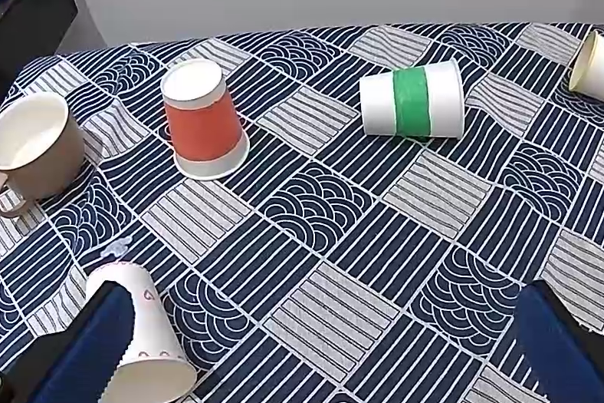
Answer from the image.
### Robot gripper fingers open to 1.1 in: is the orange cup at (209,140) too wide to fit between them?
yep

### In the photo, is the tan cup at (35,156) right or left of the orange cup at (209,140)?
left

